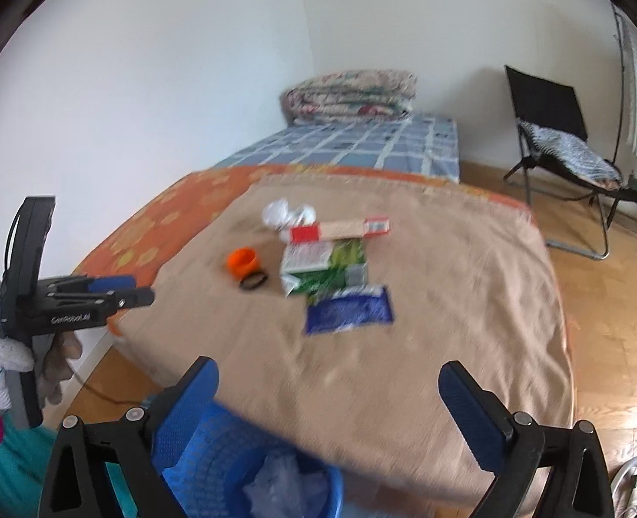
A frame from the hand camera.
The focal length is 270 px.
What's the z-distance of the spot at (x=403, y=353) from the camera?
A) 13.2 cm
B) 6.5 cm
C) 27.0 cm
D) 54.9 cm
C
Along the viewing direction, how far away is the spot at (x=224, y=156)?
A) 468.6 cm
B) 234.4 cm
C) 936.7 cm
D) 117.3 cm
D
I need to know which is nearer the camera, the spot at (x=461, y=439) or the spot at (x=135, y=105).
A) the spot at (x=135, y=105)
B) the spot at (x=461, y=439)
B
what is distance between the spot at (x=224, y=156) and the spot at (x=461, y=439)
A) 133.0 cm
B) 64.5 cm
A
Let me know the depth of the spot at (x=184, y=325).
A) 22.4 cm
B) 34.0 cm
B
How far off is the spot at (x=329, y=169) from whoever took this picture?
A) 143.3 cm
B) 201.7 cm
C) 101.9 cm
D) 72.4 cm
D
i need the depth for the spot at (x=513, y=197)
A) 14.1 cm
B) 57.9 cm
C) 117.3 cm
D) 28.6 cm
C
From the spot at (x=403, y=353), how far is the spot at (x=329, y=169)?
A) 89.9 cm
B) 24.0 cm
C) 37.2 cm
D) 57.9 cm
D
